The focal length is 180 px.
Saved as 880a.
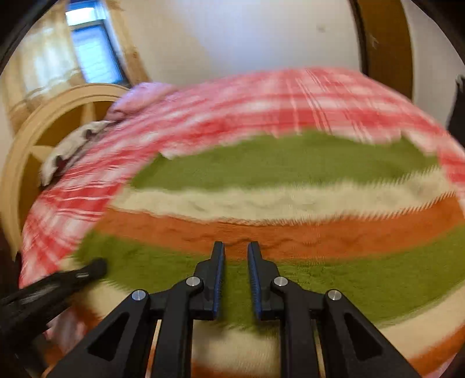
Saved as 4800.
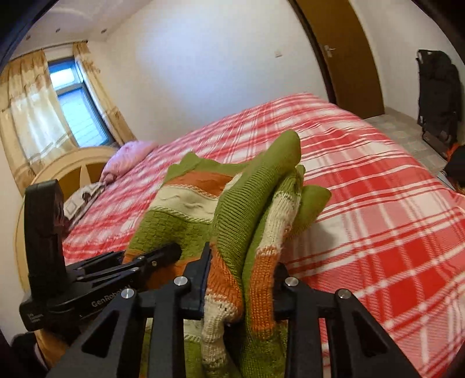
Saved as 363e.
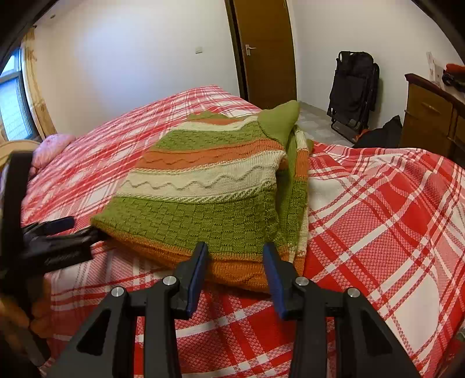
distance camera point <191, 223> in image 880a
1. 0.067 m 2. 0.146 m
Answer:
2
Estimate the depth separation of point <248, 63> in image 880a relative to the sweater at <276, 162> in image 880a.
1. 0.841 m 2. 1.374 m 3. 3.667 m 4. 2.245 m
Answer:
2
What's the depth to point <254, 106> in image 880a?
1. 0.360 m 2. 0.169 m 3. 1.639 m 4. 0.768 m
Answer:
1
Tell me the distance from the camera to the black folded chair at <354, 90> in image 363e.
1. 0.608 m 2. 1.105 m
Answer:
2
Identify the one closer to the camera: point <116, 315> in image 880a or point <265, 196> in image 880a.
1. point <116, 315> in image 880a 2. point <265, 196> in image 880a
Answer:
1
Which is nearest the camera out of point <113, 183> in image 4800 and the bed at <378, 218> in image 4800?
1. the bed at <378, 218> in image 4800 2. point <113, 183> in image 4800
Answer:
1
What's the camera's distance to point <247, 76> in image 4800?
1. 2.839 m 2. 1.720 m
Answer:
2
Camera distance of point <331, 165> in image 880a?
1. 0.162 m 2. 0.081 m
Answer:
1
